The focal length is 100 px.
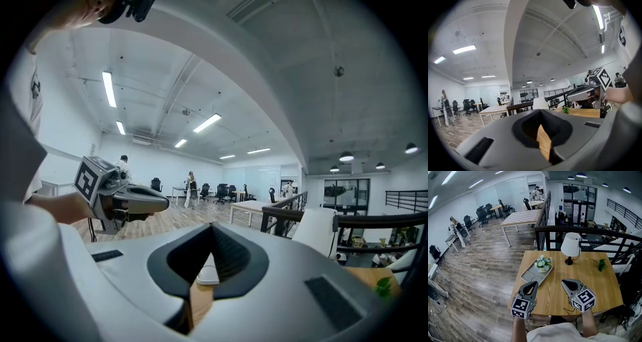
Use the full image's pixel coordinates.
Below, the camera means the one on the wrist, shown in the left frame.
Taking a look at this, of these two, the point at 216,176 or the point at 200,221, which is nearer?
the point at 200,221

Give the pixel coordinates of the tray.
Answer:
[209,275]

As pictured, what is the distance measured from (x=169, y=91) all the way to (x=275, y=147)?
521.1cm

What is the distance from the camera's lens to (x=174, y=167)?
543.9 centimetres

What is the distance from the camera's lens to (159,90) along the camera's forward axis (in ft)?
6.638

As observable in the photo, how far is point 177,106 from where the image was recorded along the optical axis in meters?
2.905

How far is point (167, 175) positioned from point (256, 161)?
16.432ft

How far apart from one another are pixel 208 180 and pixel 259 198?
10.399ft

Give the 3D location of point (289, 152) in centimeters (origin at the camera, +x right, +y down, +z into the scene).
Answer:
(379.6, -92.2, 428.0)

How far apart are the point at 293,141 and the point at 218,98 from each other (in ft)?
7.392

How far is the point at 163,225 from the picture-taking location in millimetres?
2130

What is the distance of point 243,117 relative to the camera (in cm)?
333.6

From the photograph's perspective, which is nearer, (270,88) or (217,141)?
(270,88)

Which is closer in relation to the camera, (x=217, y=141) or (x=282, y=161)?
(x=282, y=161)

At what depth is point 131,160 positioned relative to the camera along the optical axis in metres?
4.298

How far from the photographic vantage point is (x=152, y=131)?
422.4 cm

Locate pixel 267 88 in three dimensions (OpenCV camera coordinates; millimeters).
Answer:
(560, -833, 787)

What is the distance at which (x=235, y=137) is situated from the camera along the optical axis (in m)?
4.893
